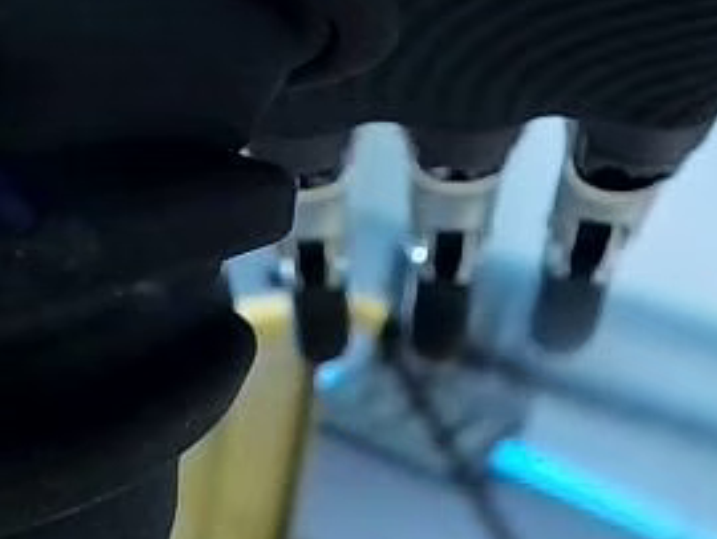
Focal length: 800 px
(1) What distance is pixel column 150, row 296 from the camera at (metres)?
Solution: 0.067
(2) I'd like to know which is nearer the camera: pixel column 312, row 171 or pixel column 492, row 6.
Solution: pixel column 492, row 6
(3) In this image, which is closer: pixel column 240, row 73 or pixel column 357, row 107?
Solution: pixel column 240, row 73
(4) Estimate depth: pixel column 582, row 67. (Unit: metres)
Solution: 0.083
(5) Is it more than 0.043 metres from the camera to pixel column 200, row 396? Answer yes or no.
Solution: yes
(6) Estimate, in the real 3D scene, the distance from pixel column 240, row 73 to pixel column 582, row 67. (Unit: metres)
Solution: 0.036
